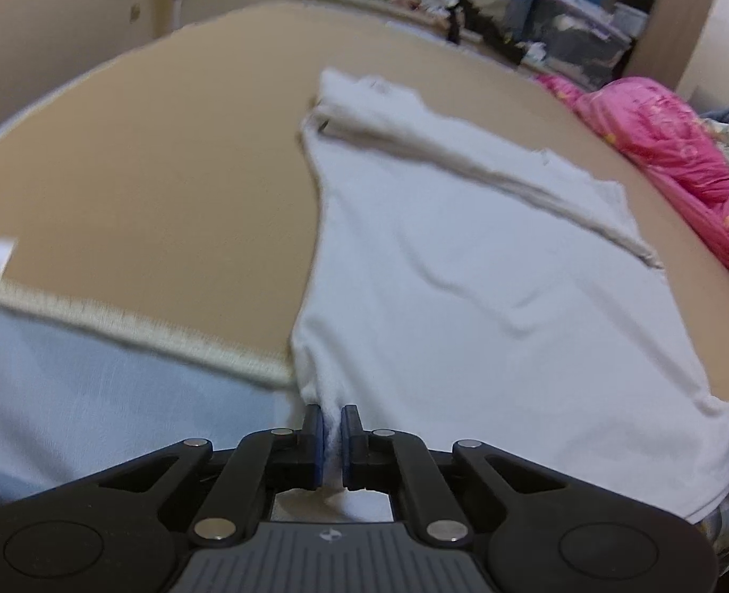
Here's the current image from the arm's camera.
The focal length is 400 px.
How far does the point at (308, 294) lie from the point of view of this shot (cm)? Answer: The depth is 21.9 cm.
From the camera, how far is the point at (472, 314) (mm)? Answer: Somewhere near 252 mm.
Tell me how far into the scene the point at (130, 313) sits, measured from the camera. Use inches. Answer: 7.1 in.
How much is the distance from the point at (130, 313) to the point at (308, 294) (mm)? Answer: I get 97 mm.
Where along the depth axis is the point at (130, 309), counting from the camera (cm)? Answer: Maybe 18.1 cm.
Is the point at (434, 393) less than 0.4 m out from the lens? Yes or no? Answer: Yes
